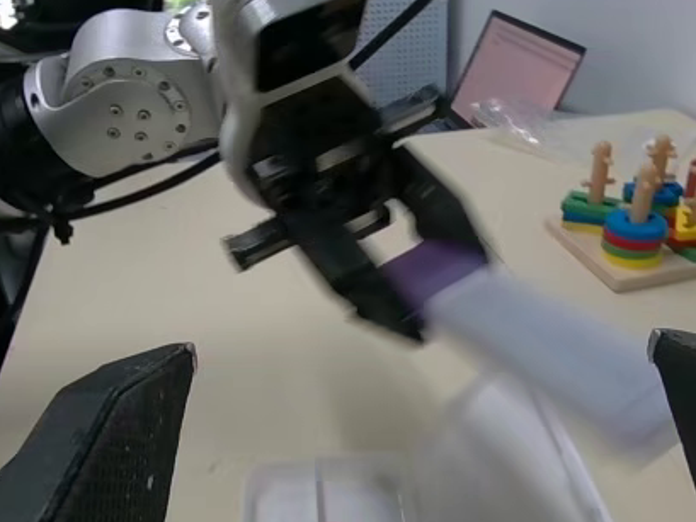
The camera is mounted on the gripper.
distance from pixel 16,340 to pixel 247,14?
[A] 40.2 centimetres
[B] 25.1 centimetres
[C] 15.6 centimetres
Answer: [A] 40.2 centimetres
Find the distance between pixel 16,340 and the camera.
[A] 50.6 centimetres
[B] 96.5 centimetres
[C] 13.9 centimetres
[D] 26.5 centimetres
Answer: [A] 50.6 centimetres
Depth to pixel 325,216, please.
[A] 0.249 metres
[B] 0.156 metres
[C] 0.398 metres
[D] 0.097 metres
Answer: [A] 0.249 metres
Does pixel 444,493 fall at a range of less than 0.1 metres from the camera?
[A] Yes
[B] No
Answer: [B] No
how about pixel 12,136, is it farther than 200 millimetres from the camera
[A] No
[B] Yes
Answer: [B] Yes
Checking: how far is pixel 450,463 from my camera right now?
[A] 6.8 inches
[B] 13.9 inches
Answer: [B] 13.9 inches
